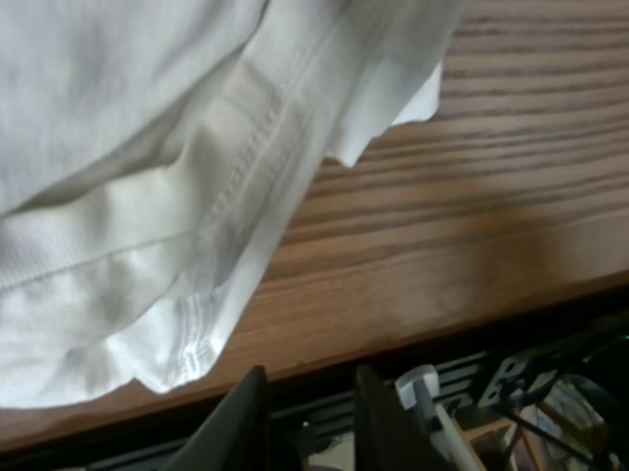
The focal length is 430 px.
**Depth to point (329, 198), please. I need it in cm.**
About 17.4 cm.

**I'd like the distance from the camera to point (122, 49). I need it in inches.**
I'd estimate 4.0 in.

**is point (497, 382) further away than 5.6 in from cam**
Yep

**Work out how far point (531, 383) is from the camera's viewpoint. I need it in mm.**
Roughly 303 mm from the viewpoint.

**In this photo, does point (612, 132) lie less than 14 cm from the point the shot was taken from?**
Nope

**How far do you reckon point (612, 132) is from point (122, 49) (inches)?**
About 8.5 in, straight-line.

